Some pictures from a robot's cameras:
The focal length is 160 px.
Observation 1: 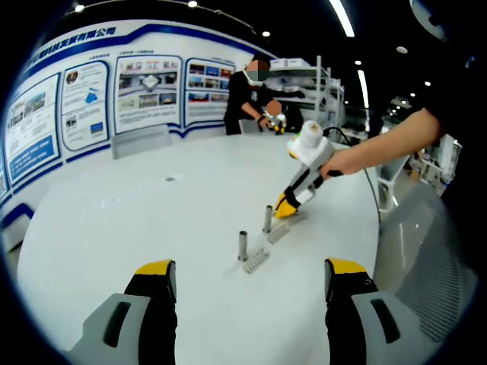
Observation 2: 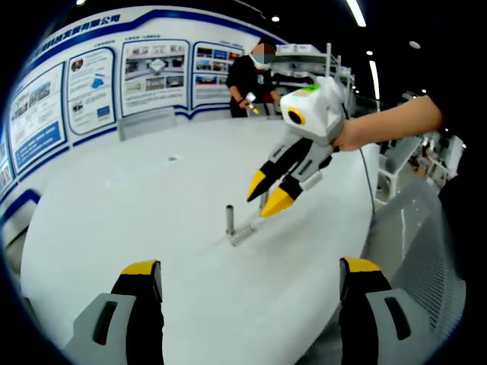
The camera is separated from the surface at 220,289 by 7.2 inches.
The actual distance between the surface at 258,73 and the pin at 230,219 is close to 64.2 inches.
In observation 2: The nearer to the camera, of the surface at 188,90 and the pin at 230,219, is the pin at 230,219.
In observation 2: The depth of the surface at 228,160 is 20.9 inches.
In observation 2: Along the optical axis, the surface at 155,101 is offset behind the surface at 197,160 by 44.1 inches.
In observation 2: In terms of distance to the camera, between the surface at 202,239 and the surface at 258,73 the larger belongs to the surface at 258,73.
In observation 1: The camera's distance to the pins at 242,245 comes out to 8.7 inches.
